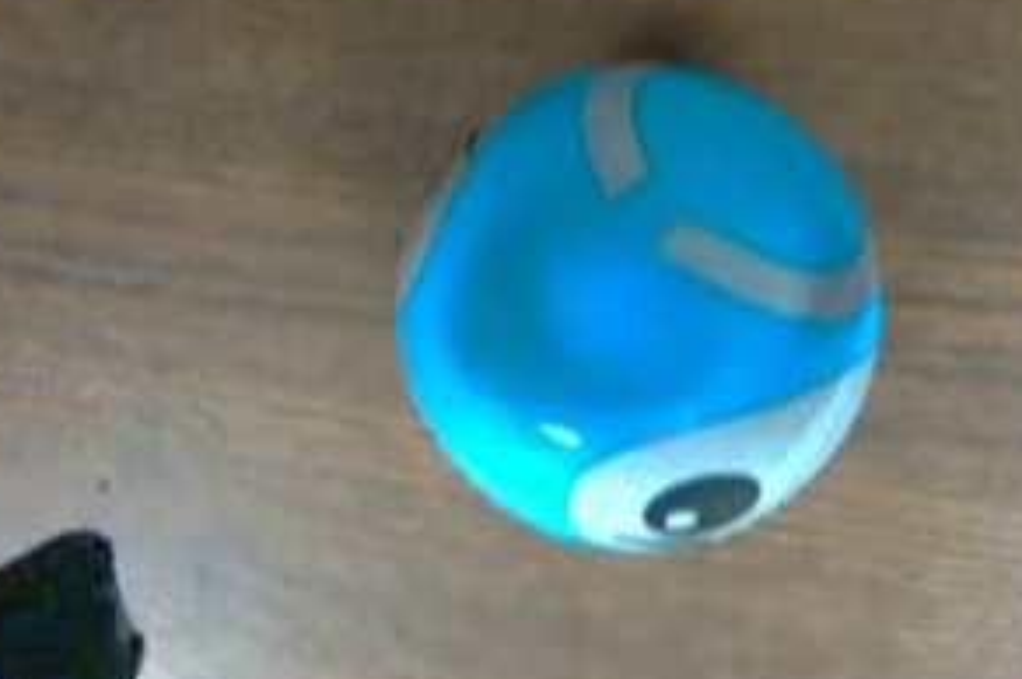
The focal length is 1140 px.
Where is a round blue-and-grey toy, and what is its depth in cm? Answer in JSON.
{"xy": [642, 302], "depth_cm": 12.0}
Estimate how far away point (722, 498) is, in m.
0.127
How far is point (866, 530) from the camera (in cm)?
17.8
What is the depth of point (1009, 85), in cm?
17.3
